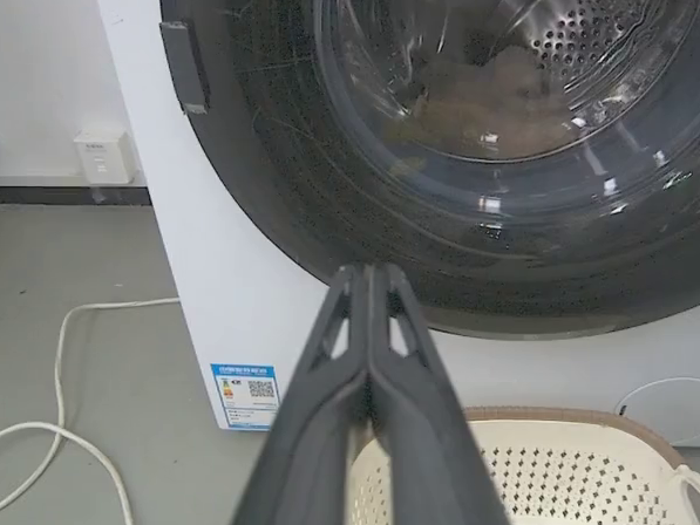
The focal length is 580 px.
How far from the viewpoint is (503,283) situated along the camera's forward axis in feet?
1.506

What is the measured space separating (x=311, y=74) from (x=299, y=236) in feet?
0.412

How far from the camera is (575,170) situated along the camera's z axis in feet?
1.523

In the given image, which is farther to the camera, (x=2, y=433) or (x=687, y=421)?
(x=2, y=433)

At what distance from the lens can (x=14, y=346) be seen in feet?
2.897

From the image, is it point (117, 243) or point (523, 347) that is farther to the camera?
point (117, 243)

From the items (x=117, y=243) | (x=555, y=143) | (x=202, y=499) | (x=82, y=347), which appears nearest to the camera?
(x=555, y=143)

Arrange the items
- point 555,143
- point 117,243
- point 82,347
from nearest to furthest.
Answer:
point 555,143, point 82,347, point 117,243

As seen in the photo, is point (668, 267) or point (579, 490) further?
point (579, 490)

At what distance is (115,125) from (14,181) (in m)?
0.284

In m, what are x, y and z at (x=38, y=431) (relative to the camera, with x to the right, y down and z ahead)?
(-0.395, 0.216, 0.746)

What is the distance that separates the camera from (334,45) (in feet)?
1.374

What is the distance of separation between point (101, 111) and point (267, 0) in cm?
81.5

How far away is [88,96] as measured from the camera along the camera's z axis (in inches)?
41.67

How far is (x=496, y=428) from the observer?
0.540 meters

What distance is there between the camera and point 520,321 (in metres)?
0.472

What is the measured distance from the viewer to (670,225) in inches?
16.17

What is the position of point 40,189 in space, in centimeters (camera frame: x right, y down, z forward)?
(-63.6, -15.1, 120.1)

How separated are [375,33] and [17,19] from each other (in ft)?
2.796

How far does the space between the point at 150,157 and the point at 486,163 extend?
0.277m

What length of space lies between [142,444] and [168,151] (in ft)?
1.365

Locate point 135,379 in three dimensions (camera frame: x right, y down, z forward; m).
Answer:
(-0.294, 0.161, 0.807)

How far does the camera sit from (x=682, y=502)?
458 mm
